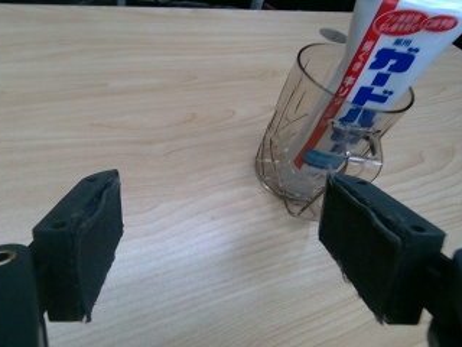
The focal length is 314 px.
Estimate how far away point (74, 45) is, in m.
0.348
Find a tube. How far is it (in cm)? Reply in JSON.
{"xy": [383, 65], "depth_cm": 16.9}
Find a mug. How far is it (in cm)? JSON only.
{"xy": [321, 145], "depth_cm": 20.5}
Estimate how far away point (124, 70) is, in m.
0.334
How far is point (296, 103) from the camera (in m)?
0.203
